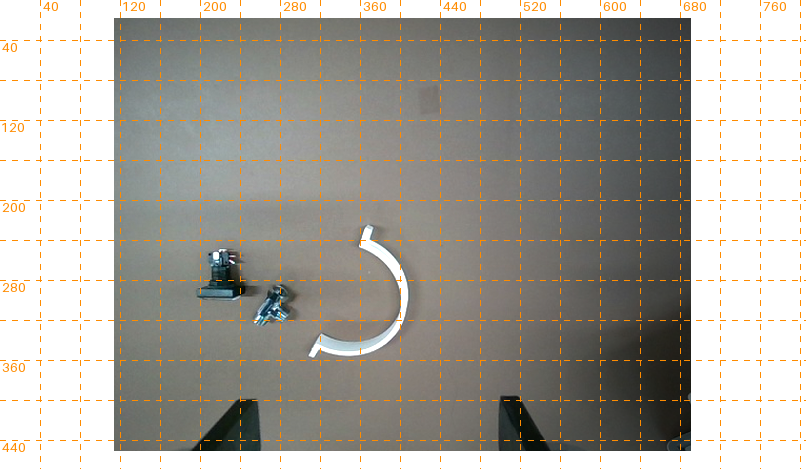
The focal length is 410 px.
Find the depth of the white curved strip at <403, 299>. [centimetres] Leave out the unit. 52.6
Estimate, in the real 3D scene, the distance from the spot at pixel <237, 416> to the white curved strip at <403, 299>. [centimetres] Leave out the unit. 39.8
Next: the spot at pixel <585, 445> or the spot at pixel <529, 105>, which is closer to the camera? spot at pixel <529, 105>
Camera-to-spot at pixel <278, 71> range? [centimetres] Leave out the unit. 49.0
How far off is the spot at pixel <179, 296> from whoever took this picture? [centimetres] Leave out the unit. 56.3
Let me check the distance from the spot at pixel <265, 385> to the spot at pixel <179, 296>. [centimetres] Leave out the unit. 17.4
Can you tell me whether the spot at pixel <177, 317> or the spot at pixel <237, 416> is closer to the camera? spot at pixel <237, 416>
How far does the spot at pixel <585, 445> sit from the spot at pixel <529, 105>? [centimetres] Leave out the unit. 47.5
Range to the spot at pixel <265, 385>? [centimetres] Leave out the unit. 58.3
